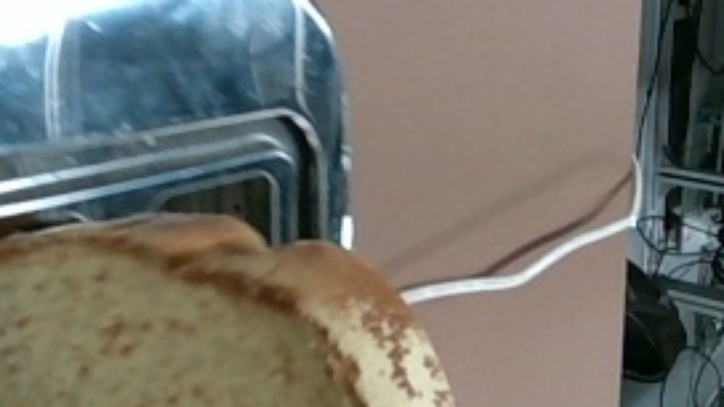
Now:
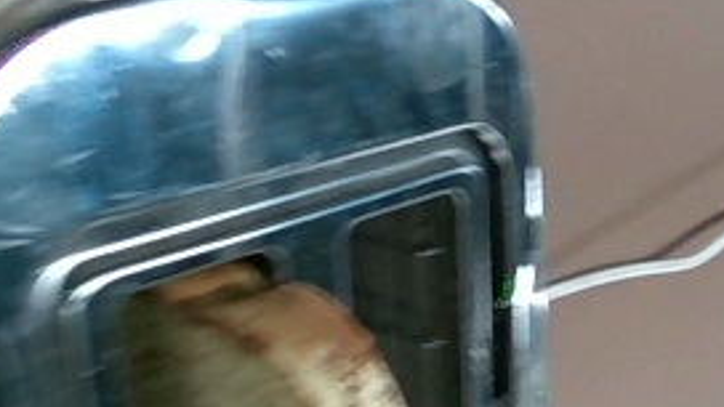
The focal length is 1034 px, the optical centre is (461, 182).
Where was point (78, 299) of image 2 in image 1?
out of view
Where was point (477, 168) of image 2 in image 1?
[291, 154]
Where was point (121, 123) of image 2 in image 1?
out of view
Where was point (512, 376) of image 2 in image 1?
hidden
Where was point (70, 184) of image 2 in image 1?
out of view
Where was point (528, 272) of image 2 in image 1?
hidden
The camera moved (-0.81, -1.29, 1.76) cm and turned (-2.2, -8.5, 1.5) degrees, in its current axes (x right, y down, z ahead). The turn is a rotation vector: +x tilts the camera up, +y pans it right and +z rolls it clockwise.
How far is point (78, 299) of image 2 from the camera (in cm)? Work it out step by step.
Match in image 1: out of view, so can't triangulate
Depth ≈ 17.4 cm
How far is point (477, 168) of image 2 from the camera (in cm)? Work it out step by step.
Match in image 1: (291, 154)
Lens distortion: small
Corrected for the turn = (291, 154) rotated by (2.2, 8.5, -1.5) degrees = (445, 117)
Parallax in y = 117 - 168 = -51 px
Pixels from centre = 117 - 182 = -65 px
Depth = (focal length · move down - pixels from centre · move ahead) / parallax = (1034 · (-1.29) - (-65) · 1.76) / (-51) = (-1333.86 - (-114.4)) / (-51) = -1219.46 / (-51) = 23.9 cm
